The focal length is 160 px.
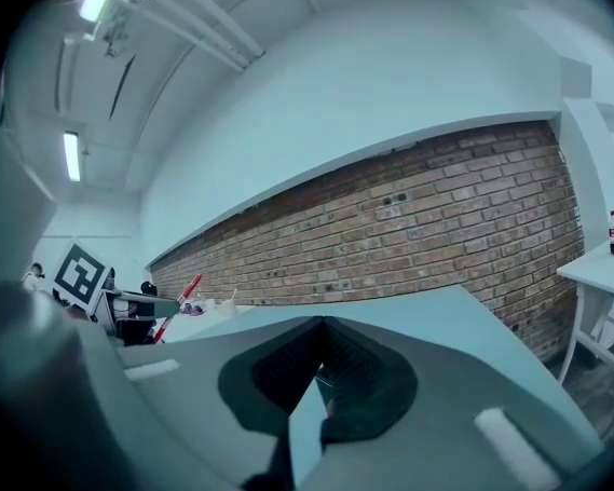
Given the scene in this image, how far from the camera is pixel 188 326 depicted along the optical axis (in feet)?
2.651

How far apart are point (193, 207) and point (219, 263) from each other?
0.528 meters

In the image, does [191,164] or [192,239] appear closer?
[191,164]

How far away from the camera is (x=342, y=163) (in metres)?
0.676

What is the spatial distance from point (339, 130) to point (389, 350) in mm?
790

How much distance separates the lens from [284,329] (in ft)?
0.284

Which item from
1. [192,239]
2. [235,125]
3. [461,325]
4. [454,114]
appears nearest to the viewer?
[461,325]

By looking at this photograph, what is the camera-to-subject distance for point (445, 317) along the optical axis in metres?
0.355

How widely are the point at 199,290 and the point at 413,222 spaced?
6.222ft

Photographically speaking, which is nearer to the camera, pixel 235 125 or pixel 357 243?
pixel 357 243

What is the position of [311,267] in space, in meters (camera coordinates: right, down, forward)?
(0.022, 0.115, 0.860)

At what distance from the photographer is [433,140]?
1.721 feet

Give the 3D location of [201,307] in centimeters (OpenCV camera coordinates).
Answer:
(-81.1, 47.0, 111.4)

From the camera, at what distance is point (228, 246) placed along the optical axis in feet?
3.967

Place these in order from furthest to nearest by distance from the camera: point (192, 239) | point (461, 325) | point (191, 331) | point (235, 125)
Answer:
point (192, 239) > point (235, 125) > point (191, 331) > point (461, 325)

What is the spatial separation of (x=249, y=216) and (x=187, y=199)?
79.1 centimetres

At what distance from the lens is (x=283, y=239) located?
0.941 meters

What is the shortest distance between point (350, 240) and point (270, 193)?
1.646 ft

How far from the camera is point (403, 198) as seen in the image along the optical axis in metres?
0.621

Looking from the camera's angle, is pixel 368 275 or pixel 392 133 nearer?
pixel 392 133

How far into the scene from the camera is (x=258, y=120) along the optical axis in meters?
0.848

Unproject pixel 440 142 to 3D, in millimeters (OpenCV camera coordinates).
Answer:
(587, -458, 509)

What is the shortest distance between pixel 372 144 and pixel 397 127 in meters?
0.124
